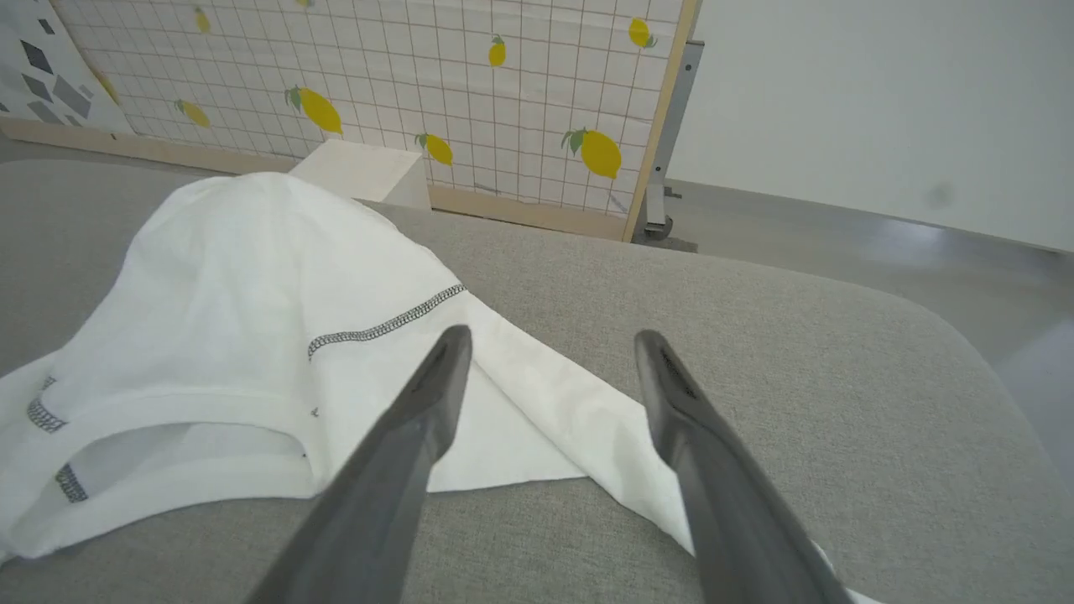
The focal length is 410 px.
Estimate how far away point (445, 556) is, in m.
0.190
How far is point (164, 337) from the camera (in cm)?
23.6
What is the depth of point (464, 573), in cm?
18.6
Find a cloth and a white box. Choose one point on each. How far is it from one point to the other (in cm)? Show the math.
Cloth: pixel (211, 397), depth ≈ 22.7 cm
White box: pixel (367, 173), depth ≈ 80.4 cm
Difference in the image plane ≈ 33.7 cm
Depth difference = 80.4 - 22.7 = 57.7 cm
Distance = sqrt(difference in the image plane^2 + depth difference^2) = sqrt(33.7^2 + 57.7^2) = 66.8 cm
